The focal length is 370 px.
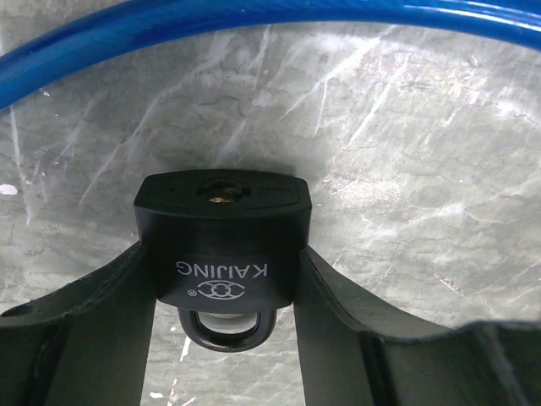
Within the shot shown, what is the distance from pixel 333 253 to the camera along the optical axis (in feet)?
0.51

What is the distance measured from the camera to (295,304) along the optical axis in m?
0.14

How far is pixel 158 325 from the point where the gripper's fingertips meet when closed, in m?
0.06

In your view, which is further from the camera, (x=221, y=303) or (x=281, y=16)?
(x=221, y=303)

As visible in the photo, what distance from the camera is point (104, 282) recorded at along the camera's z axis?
0.09 m

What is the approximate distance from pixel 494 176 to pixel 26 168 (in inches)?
6.81

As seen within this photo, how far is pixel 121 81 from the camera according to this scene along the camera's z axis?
0.380ft

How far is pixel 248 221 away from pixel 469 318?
0.13 meters

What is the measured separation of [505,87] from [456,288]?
87mm

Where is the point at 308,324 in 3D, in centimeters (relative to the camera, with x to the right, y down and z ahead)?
(1.2, 3.7, 11.2)

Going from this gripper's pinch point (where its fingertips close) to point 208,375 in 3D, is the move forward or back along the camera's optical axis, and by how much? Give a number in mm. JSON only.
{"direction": "forward", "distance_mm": 49}

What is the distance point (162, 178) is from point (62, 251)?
0.07 metres

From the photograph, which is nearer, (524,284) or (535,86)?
(535,86)

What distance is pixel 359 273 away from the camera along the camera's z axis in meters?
0.16

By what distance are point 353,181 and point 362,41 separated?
0.05 metres

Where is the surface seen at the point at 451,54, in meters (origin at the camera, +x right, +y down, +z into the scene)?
(0.055, -0.045, 0.115)

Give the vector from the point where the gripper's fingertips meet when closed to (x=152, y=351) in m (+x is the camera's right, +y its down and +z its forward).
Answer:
(-0.045, 0.060, 0.038)

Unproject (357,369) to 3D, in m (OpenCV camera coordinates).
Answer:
(0.015, 0.029, 0.065)

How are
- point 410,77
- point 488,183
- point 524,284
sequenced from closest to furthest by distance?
point 410,77
point 488,183
point 524,284

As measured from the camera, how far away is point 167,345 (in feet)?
0.60

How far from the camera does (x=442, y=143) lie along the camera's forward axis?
0.426 feet

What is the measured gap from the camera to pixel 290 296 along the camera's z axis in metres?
0.13

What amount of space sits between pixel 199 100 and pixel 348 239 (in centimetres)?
8.0

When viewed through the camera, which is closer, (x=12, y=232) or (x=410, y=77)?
(x=410, y=77)

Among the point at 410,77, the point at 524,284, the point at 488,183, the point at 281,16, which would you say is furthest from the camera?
the point at 524,284

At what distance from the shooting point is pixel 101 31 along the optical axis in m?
0.10

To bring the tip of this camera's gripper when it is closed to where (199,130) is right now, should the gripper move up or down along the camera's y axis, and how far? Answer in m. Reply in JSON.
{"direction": "up", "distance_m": 0.043}
